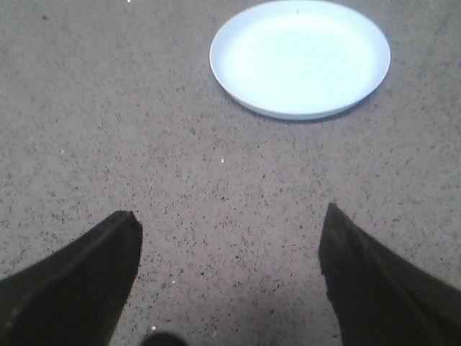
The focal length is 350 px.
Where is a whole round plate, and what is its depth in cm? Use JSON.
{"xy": [293, 59], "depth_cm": 38.6}
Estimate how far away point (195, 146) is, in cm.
32.9
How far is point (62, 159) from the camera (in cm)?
33.2
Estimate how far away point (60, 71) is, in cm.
40.3
